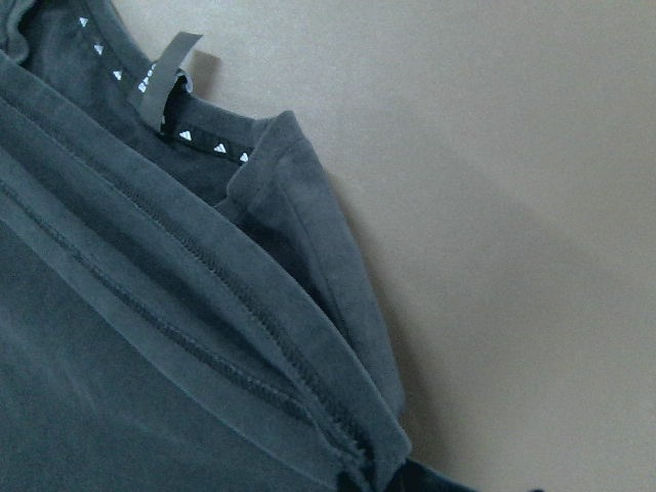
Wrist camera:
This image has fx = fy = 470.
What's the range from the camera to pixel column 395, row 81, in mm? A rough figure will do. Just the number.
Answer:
232
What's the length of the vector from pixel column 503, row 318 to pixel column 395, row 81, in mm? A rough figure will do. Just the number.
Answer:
123
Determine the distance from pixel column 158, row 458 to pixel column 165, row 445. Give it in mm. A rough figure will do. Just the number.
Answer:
8
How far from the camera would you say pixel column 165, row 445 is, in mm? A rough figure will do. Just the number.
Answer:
221
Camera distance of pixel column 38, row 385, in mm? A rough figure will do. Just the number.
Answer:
242
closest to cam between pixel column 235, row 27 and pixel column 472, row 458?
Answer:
pixel column 472, row 458
